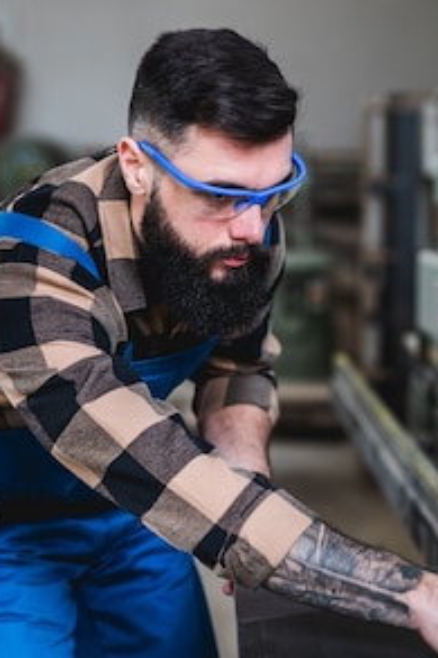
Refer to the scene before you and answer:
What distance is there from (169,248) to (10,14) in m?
8.19

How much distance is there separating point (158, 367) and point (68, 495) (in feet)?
0.77

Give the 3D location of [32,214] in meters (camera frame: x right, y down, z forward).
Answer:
(-0.25, -0.15, 1.90)

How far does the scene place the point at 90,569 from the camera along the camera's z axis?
85.3 inches

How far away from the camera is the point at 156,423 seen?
173 cm

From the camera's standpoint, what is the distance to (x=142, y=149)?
184 cm

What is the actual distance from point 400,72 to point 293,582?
8420mm

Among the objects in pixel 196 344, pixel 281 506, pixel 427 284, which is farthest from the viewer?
pixel 427 284

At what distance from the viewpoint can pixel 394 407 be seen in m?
6.30

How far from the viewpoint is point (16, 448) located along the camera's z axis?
80.6 inches

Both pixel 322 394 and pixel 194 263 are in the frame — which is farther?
pixel 322 394

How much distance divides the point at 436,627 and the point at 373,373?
4.92 metres

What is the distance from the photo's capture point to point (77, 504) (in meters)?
2.10

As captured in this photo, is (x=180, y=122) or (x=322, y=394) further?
(x=322, y=394)

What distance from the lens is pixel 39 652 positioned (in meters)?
1.98

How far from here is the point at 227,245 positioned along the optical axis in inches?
73.2

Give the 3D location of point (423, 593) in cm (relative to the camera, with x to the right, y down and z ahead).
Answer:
(24, 31, 167)

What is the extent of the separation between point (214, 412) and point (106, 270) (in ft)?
1.59

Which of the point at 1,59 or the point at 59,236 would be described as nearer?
the point at 59,236

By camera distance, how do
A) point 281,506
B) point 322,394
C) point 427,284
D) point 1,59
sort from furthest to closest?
point 1,59 → point 322,394 → point 427,284 → point 281,506

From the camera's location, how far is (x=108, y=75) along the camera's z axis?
9767 mm

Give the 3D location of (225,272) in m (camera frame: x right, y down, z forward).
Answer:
(0.01, -0.07, 1.89)

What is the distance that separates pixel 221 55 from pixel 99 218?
0.30 metres
